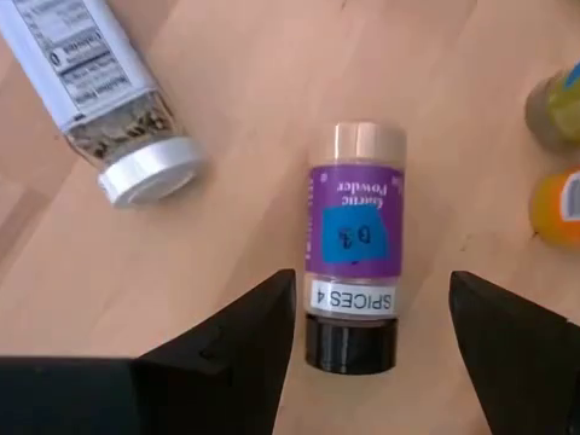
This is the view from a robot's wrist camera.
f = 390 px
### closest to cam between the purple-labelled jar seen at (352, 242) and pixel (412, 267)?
That would be the purple-labelled jar seen at (352, 242).

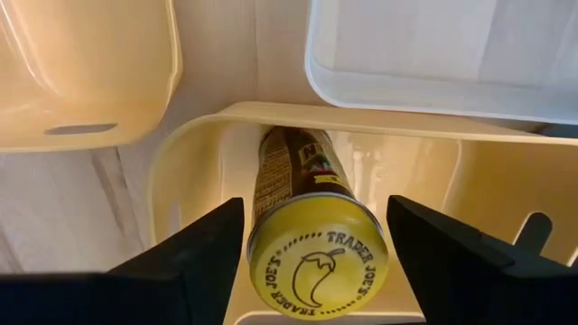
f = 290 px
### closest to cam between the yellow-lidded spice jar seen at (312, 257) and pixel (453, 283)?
That would be pixel (453, 283).

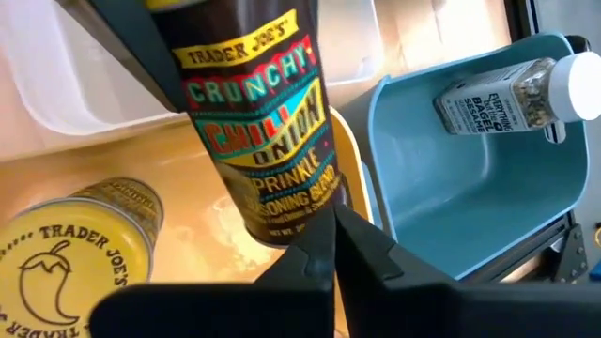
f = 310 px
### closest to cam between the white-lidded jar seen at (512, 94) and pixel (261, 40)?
That would be pixel (261, 40).

